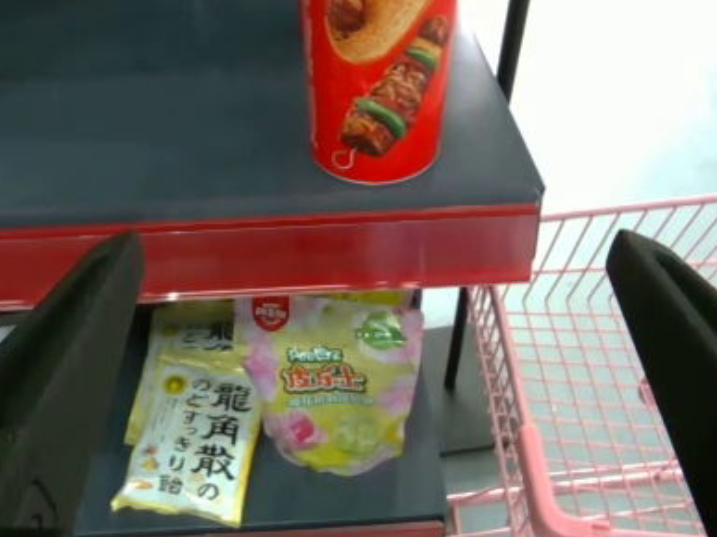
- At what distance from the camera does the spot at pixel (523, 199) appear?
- 30.2 cm.
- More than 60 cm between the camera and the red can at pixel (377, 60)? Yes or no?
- No.
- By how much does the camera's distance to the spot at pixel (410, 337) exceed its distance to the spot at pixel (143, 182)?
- 25.8 cm.
